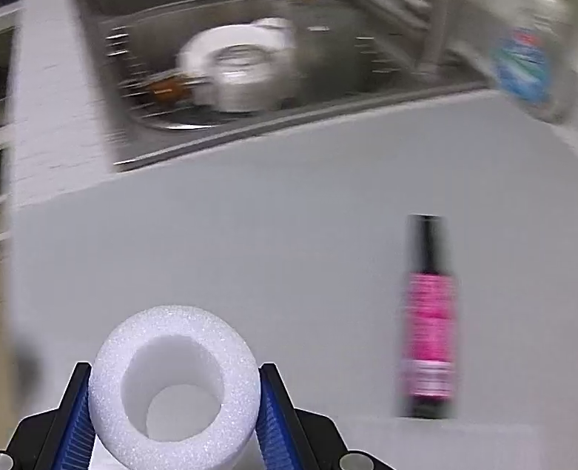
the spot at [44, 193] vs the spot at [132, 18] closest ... The spot at [44, 193]
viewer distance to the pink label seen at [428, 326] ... 231 mm
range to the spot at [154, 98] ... 476 mm
